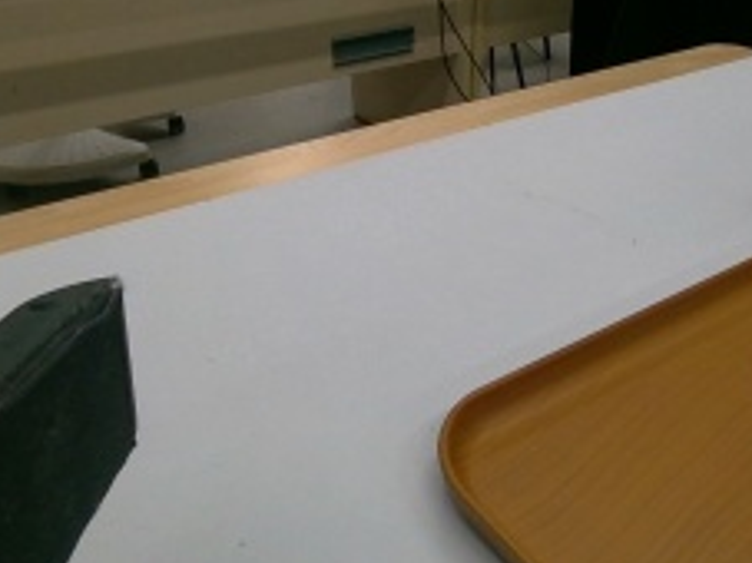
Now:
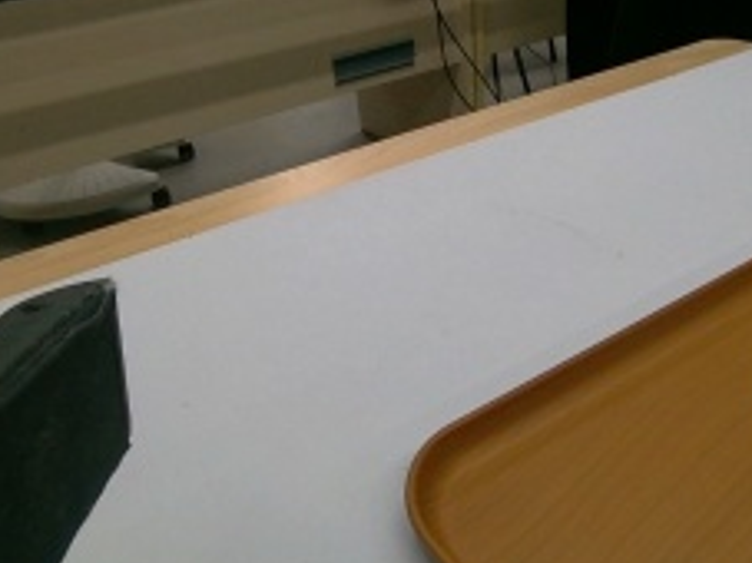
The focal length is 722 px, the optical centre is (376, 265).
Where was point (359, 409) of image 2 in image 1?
[385, 372]
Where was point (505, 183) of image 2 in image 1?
[520, 168]
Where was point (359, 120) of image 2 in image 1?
[352, 105]
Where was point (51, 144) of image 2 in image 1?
[43, 107]
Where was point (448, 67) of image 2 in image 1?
[446, 57]
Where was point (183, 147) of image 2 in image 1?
[174, 120]
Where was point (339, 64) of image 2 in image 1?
[337, 46]
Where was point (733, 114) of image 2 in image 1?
[741, 115]
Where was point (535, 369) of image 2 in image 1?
[555, 343]
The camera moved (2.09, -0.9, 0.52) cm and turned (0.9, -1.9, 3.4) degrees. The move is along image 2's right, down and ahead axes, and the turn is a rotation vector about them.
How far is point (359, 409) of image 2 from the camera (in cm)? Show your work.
Match in image 1: (385, 372)
Lens distortion: small
Without the rotation = (385, 372) rotated by (-0.9, 1.9, -3.4) degrees = (416, 382)
Parallax in x = 416 - 359 = 57 px
Pixels from centre = 416 - 376 = 40 px
Depth = (focal length * move right - pixels from centre * move ahead) / parallax = (722 * 2.09 - 40 * 0.52) / 57 = (1508.98 - 20.8) / 57 = 1488.18 / 57 = 26.1 cm
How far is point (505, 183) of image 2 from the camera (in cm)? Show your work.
Match in image 1: (520, 168)
Lens distortion: small
Without the rotation = (520, 168) rotated by (-0.9, 1.9, -3.4) degrees = (539, 170)
Parallax in x = 539 - 505 = 34 px
Pixels from centre = 539 - 376 = 163 px
Depth = (focal length * move right - pixels from centre * move ahead) / parallax = (722 * 2.09 - 163 * 0.52) / 34 = (1508.98 - 84.76) / 34 = 1424.22 / 34 = 41.9 cm
